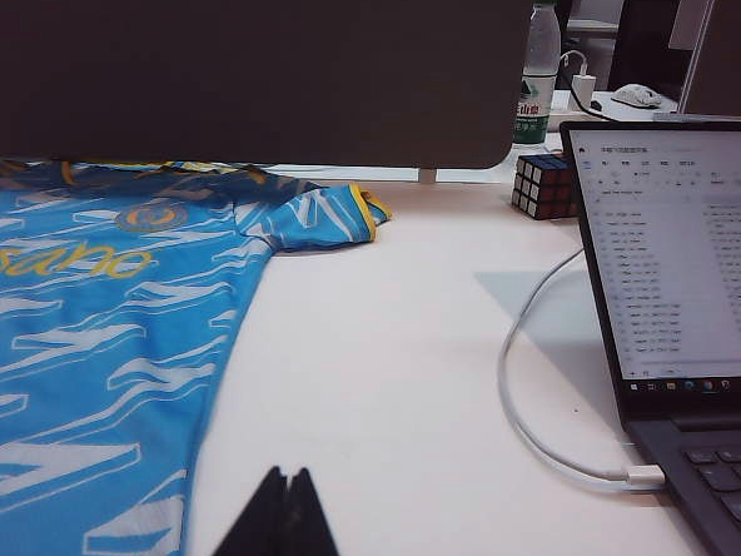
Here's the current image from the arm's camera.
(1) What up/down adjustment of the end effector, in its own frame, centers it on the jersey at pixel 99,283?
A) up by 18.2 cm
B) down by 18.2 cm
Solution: B
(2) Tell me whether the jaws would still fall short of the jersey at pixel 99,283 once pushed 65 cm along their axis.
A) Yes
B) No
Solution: B
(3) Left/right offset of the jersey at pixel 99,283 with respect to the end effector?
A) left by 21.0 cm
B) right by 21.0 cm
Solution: A
